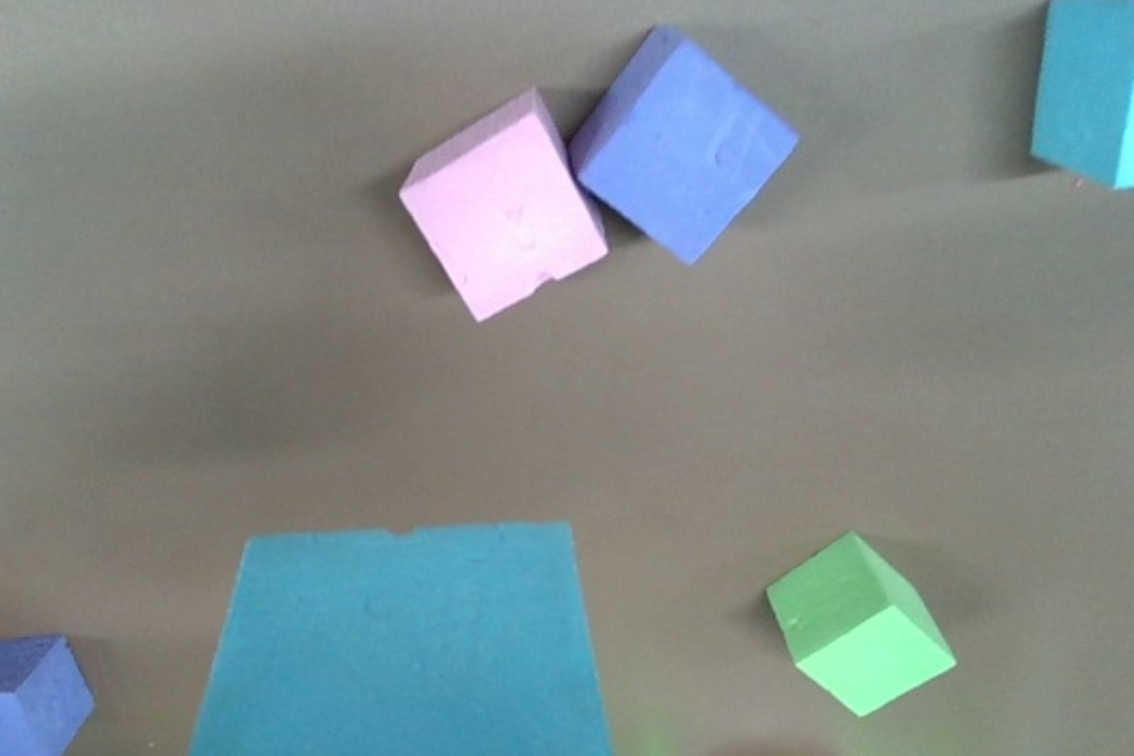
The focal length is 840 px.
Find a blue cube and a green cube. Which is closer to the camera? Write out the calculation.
Blue cube: at (16, 705), depth ≈ 49.6 cm
Green cube: at (860, 631), depth ≈ 42.7 cm
Depths: 42.7 < 49.6
Answer: green cube
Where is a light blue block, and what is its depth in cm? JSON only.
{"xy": [677, 145], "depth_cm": 30.4}
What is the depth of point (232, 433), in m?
0.451
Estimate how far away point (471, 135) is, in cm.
33.7
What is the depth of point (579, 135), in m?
0.346
